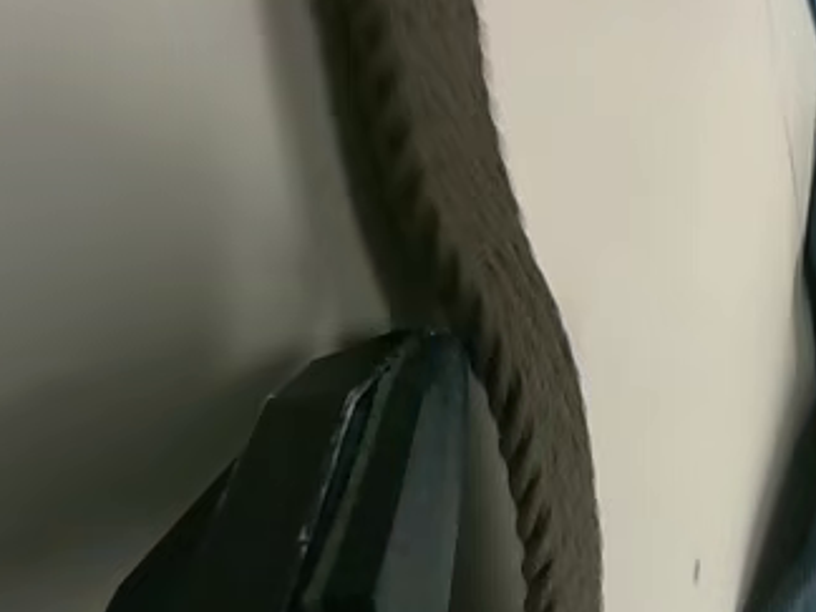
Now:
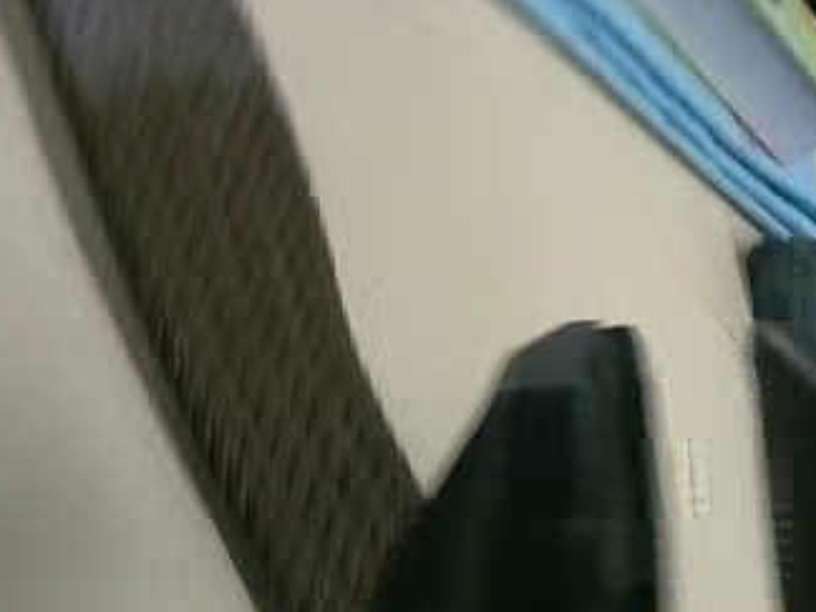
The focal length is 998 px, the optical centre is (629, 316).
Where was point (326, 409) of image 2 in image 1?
moved
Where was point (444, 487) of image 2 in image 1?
on the gripper
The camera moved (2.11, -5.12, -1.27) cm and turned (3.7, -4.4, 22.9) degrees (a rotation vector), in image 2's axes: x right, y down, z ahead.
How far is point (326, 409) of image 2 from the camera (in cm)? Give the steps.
Same point in image 1: it moved, so can't triangulate
Estimated depth ≈ 13.2 cm
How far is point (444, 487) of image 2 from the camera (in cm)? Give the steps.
Same point in image 1: it moves with the camera, so can't triangulate
Estimated depth ≈ 7.2 cm
